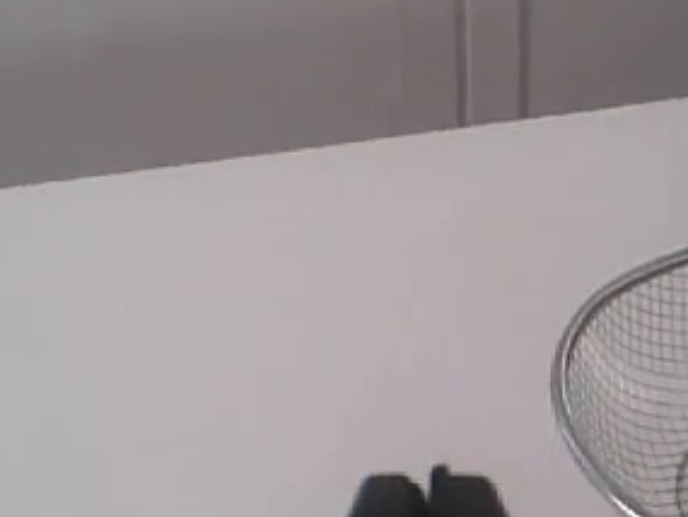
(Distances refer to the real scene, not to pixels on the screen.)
| distance from the spot at (x=273, y=353) to the spot at (x=324, y=51) | 52.0 centimeters |
| distance from the spot at (x=360, y=361) to the spot at (x=529, y=351) | 8.4 centimeters |
| distance from the spot at (x=561, y=136) to the spot at (x=160, y=250) | 28.0 centimeters |
| sensor-to-spot at (x=160, y=250) distance | 70.4 centimeters |
| the spot at (x=324, y=51) range from camera | 106.5 centimeters |
| viewer distance to the spot at (x=529, y=351) | 58.7 centimeters |
| depth at the spot at (x=360, y=361) | 59.1 centimeters |
